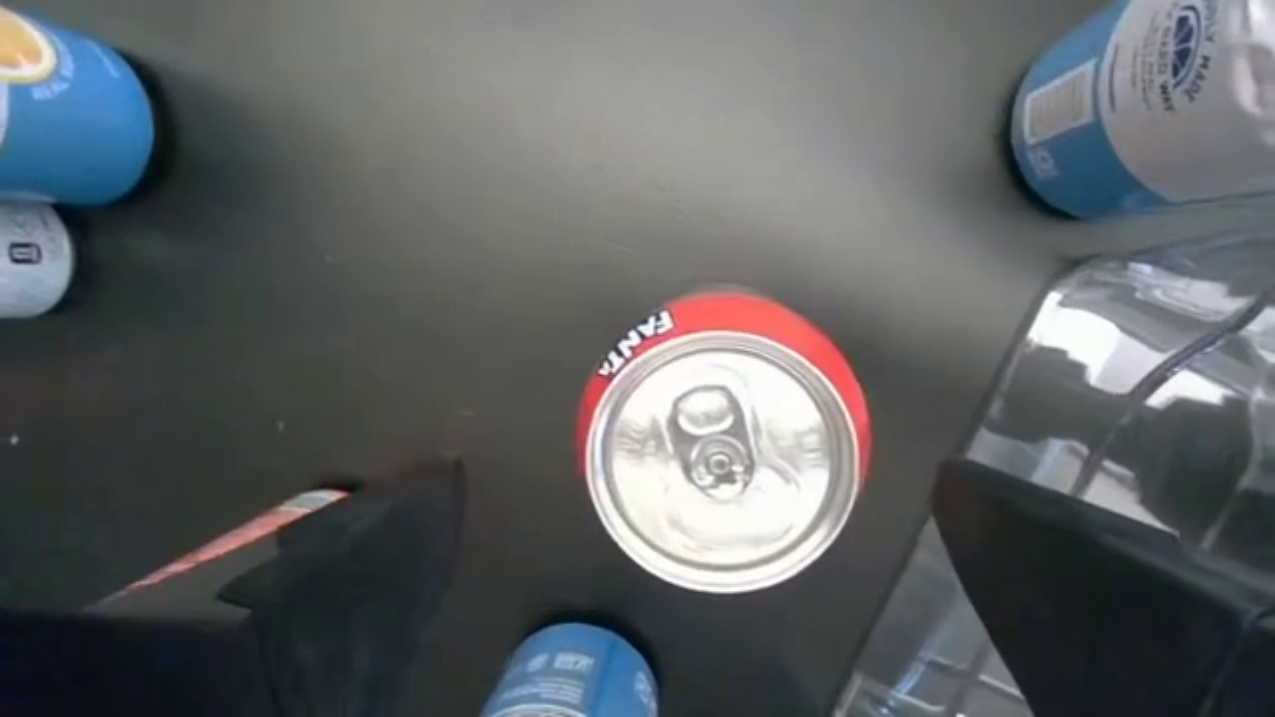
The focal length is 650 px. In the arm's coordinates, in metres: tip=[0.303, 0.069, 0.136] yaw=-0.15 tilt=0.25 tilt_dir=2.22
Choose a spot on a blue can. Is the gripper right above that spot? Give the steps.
Blue can: pixel (568, 676)
Spot straight below the gripper: (712, 437)
Offset right in the image ≈ -0.053 m
Offset up in the image ≈ -0.115 m
Image right, in the arm's axes = (cos(yaw), sin(yaw)) = (cos(-0.15), sin(-0.15)) = (0.989, -0.149)
Image up, in the arm's axes = (-sin(yaw), cos(yaw)) = (0.149, 0.989)
Move = offset right * image right + offset up * image up = -0.053 * (0.989, -0.149) + (-0.115) * (0.149, 0.989) = (-0.070, -0.106) m
Goal = tip + move = (0.303, 0.069) + (-0.070, -0.106) = (0.233, -0.037) m
Length of the move = sqrt((-0.070)^2 + (-0.106)^2) = 0.127 m
Lined up (within 0.02 m)? 0.127 >= 0.02, so no
